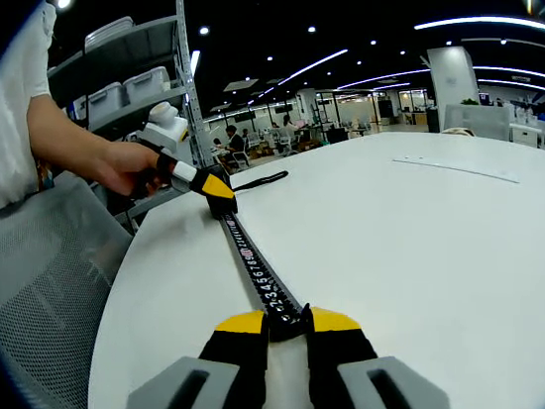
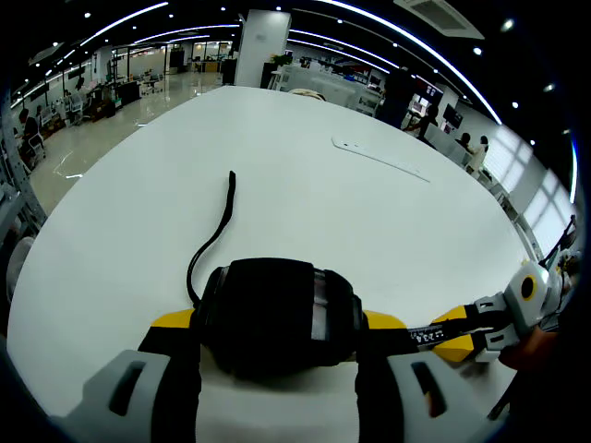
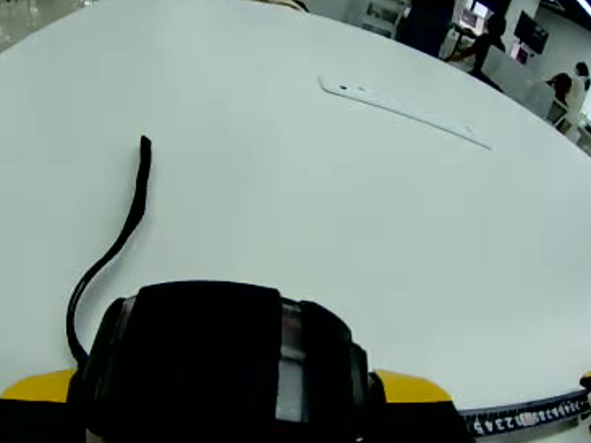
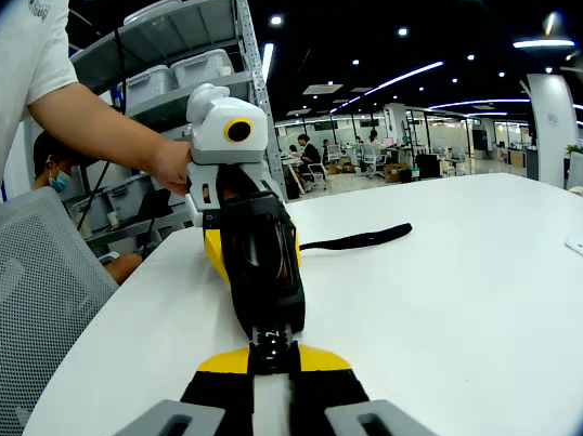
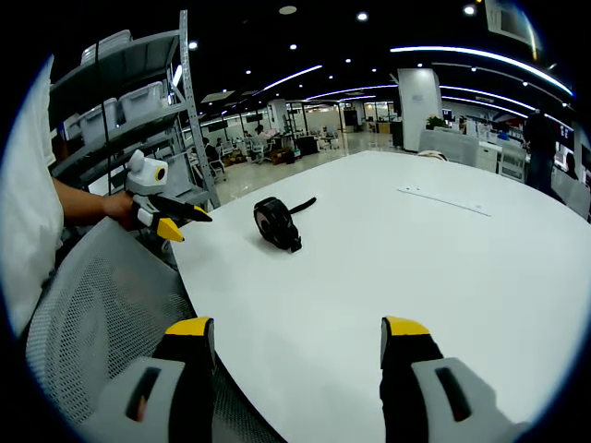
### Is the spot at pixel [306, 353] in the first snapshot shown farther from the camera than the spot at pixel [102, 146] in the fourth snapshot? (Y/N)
N.

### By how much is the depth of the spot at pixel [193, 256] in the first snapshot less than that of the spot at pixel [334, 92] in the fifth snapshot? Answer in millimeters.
4914 mm.

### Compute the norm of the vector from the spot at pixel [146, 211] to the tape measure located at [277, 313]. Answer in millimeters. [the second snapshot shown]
193 mm.

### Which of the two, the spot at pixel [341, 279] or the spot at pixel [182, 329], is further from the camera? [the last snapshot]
The spot at pixel [341, 279].

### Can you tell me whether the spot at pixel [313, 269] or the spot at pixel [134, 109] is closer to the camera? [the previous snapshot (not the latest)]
The spot at pixel [313, 269].

